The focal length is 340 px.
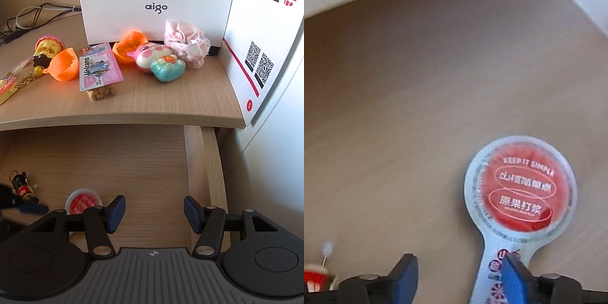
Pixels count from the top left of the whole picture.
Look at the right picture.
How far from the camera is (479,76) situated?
0.206 meters

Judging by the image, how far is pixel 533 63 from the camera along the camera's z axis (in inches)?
8.53

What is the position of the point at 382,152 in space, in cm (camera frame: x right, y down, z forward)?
(-3.9, 0.0, 17.9)

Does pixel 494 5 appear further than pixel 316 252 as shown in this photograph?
Yes

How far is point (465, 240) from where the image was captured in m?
0.166

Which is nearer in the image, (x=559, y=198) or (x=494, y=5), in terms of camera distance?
(x=559, y=198)

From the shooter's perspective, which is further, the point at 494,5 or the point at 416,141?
the point at 494,5

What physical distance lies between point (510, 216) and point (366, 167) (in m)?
0.078

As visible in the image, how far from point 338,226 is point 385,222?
0.96 inches

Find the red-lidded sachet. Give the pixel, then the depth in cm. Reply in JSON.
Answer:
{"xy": [517, 192], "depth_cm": 15.2}

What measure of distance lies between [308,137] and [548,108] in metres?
0.141

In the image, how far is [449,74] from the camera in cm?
20.4

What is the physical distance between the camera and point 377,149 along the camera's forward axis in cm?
17.9

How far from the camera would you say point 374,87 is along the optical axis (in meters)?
0.193

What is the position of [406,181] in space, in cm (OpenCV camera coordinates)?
(-2.5, 1.5, 17.4)

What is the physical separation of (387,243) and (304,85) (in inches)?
4.16

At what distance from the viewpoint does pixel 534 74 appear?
0.699ft

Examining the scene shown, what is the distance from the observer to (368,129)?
183 mm
